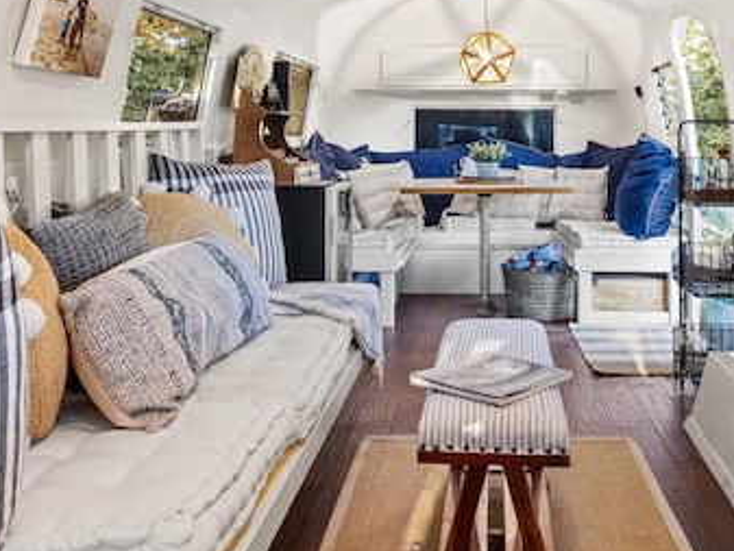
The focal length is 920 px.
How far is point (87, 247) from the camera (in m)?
2.516
